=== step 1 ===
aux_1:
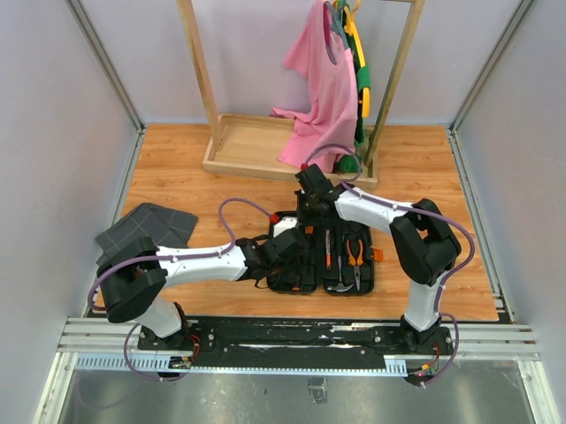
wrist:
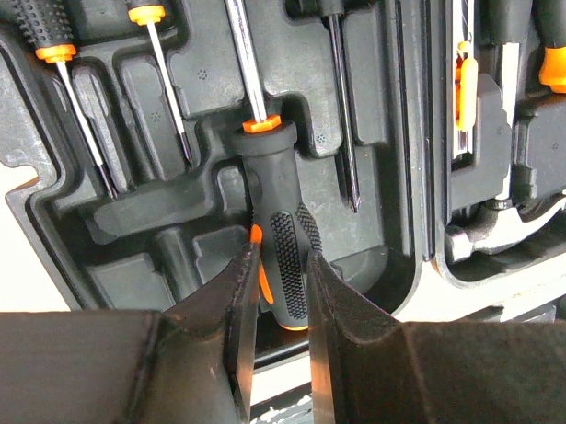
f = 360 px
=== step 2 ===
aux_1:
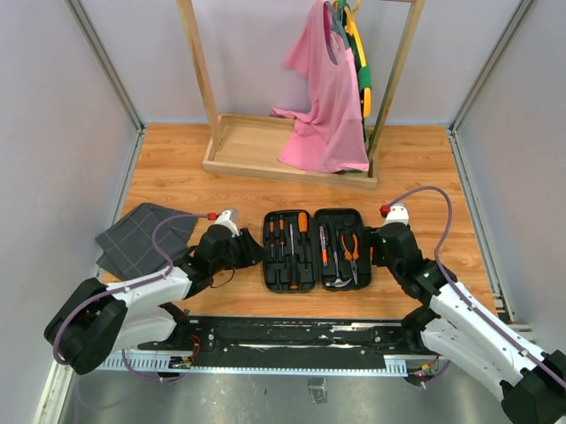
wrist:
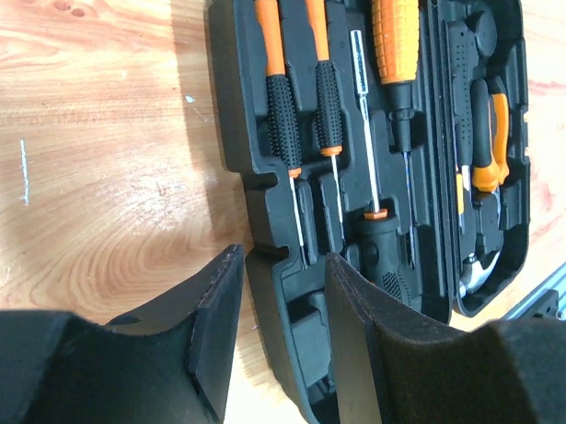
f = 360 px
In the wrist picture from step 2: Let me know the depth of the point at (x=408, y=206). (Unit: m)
Maybe 0.228 meters.
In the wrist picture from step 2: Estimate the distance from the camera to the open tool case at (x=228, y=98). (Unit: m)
0.154 meters, roughly.
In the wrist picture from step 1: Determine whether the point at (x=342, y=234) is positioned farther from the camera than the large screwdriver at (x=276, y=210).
Yes.
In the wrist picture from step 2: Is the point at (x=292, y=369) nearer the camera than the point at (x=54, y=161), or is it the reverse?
That's the point at (x=54, y=161).
